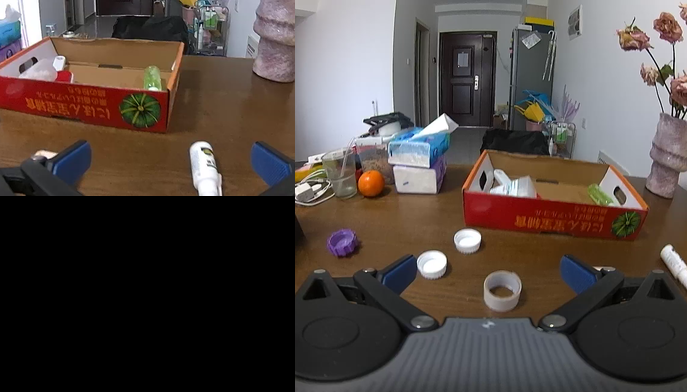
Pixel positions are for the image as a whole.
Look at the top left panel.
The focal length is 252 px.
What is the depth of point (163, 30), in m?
1.631
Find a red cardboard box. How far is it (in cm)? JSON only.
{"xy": [83, 101], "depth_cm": 35.6}
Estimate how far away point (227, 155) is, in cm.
32.8
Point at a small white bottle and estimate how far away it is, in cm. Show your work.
Location: (205, 172)
Edges: (192, 180), (221, 176)
Size in pixels = √((221 - 192)² + (180 - 176)²) = 29 px
Actual size ≈ 3.2 cm
Depth = focal length × actual size / size in pixels = 252 × 3.2 / 29 = 27.8 cm
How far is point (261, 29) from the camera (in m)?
0.522
